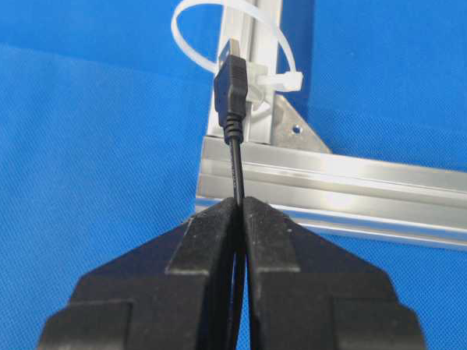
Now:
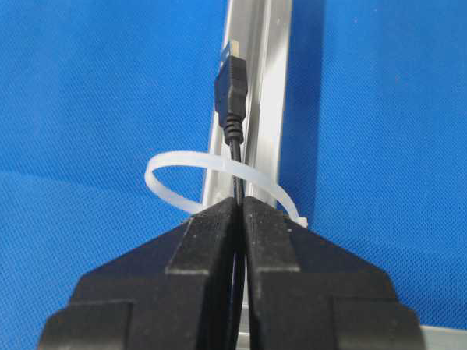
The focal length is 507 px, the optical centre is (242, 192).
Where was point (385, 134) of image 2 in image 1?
[370, 33]
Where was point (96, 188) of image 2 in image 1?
[124, 69]
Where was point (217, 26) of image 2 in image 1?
out of view
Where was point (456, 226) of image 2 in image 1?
[431, 106]
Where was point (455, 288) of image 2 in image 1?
[429, 153]
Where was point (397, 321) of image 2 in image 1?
on the gripper
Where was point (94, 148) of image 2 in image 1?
[122, 38]
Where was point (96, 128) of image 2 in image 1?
[123, 23]
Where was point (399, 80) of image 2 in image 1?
out of view
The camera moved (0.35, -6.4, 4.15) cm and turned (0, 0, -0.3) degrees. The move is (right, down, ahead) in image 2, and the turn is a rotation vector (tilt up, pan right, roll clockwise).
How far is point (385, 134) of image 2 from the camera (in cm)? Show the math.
Match in image 1: (370, 33)
Lens distortion: small
Without the rotation = (370, 33) rotated by (0, 0, 0.3) degrees = (371, 34)
Parallax in y = 34 - 134 = -100 px
Pixels from centre = 34 - 192 = -158 px
Depth = (focal length × move down - pixels from centre × move ahead) / parallax = (507 × (-6.4) - (-158) × 4.15) / (-100) = (-3244.8 - (-655.7)) / (-100) = -2589.1 / (-100) = 25.9 cm
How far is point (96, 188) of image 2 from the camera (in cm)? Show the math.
Match in image 1: (124, 69)
Lens distortion: small
Without the rotation = (124, 69) rotated by (0, 0, 0.3) degrees = (125, 68)
Parallax in y = 68 - 188 = -120 px
Pixels from centre = 68 - 192 = -124 px
Depth = (focal length × move down - pixels from centre × move ahead) / parallax = (507 × (-6.4) - (-124) × 4.15) / (-120) = (-3244.8 - (-514.6)) / (-120) = -2730.2 / (-120) = 22.8 cm
